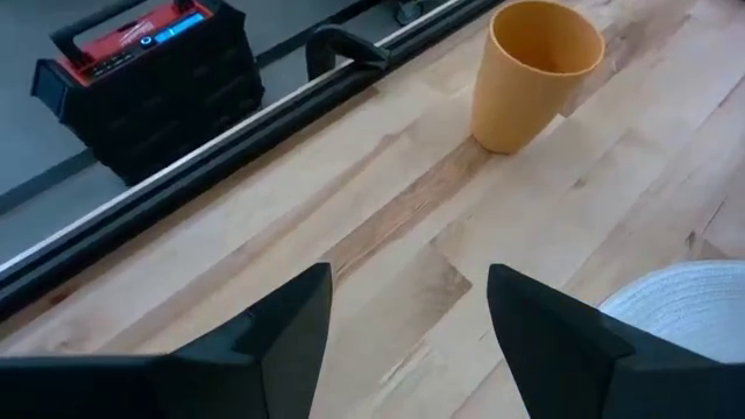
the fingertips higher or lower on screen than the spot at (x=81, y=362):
higher
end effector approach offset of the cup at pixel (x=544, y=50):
22.5cm
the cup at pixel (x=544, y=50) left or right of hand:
right
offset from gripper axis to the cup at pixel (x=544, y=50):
12.2cm to the right and 7.5cm up
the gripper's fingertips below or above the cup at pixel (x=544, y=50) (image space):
below
